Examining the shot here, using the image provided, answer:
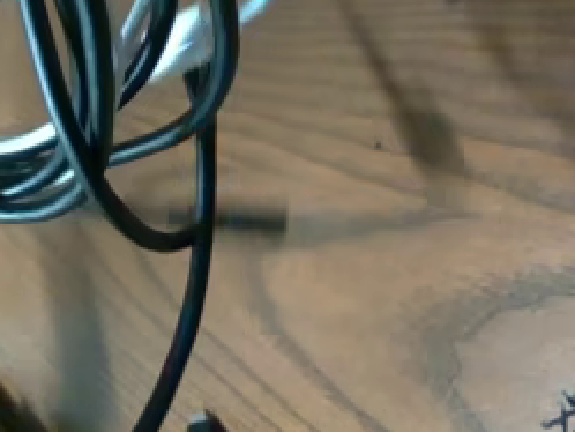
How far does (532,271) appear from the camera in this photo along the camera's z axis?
0.205 m

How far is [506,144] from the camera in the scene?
212 mm

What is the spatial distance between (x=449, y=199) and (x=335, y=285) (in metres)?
0.055

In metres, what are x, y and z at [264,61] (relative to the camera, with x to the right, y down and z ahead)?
(-0.010, -0.061, 0.298)

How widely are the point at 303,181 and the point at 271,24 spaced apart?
0.066m

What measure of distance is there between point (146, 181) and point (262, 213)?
0.330ft

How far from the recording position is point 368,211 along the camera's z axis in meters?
0.251

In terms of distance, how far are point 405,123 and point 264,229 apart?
0.255 ft

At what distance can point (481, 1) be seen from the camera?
0.220m

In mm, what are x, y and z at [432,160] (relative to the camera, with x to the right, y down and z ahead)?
(41, -16, 231)

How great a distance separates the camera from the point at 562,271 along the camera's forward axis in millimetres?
198

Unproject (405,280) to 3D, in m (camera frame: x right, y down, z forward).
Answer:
(0.035, 0.020, 0.238)

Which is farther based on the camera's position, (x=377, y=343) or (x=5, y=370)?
(x=5, y=370)

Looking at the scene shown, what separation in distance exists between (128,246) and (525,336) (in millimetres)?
234

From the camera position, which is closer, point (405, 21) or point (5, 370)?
point (405, 21)

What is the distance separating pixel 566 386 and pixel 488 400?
0.024m

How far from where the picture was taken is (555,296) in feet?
0.654

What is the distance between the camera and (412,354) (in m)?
0.235

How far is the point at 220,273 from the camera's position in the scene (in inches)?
12.55

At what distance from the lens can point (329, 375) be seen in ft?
0.863
